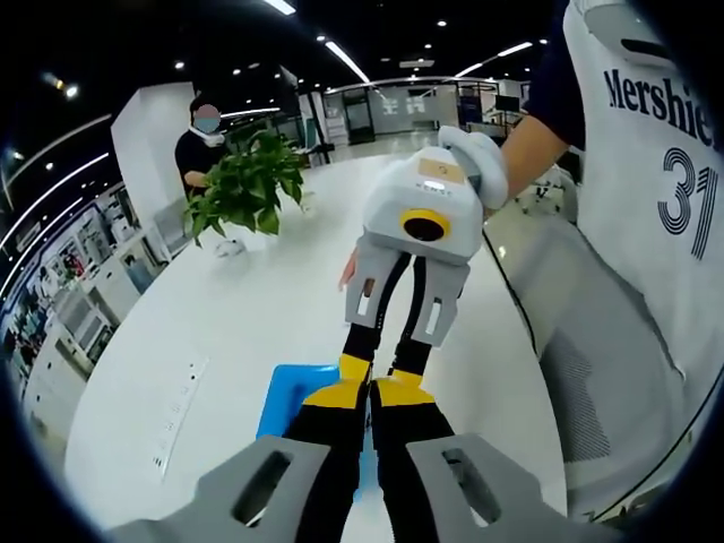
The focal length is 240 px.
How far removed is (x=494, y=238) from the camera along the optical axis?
1.88 m

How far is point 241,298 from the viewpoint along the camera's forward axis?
519 millimetres

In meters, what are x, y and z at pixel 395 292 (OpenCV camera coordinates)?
(0.055, 0.035, 0.450)

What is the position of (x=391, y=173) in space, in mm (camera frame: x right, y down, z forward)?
(14, -53, 119)

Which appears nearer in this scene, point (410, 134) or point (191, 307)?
point (191, 307)

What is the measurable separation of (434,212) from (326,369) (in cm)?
24.1

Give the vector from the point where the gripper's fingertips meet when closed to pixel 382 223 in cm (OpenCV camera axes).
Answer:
(0.6, -8.8, 2.4)

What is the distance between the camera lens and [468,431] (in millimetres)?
225

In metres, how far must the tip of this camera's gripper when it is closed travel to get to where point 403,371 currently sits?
0.04

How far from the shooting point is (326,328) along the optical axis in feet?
1.33

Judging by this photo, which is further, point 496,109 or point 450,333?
point 496,109

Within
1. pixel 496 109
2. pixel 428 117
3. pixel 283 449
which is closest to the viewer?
pixel 283 449

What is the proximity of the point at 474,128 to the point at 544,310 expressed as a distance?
5230 mm

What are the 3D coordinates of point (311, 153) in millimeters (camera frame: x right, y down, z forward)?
(-415, -920, 1629)

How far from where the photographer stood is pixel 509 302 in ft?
1.22

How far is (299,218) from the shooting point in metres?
0.85

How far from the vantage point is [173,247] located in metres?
1.80

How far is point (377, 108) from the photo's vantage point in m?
5.19

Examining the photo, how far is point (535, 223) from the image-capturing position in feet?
6.30

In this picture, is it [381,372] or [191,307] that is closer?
[381,372]

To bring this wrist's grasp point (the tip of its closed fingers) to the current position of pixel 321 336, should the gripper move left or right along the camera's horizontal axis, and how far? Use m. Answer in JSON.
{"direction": "left", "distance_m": 0.079}

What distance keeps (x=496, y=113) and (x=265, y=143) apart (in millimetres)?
5395

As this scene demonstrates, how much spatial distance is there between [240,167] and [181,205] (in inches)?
74.64

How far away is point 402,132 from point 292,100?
4.94 metres

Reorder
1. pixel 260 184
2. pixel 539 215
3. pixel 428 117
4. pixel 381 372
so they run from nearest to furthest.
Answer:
pixel 381 372 < pixel 260 184 < pixel 539 215 < pixel 428 117

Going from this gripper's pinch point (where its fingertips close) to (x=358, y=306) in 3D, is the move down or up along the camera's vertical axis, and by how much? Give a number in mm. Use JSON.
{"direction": "up", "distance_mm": 36}

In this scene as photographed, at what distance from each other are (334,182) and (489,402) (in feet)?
3.87
